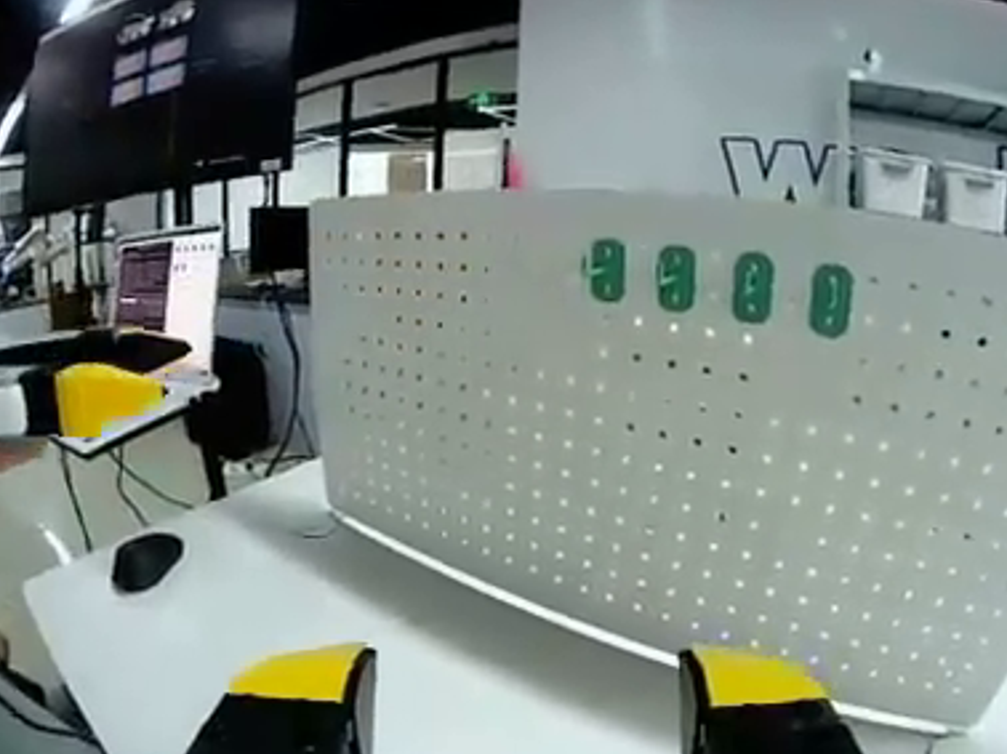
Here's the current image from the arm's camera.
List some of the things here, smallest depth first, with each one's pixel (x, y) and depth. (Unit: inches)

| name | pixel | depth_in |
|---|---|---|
| black computer mouse | [142, 560] | 19.1 |
| computer monitor | [166, 281] | 30.9 |
| white storage bin | [893, 182] | 65.8 |
| computer monitor | [278, 235] | 105.5 |

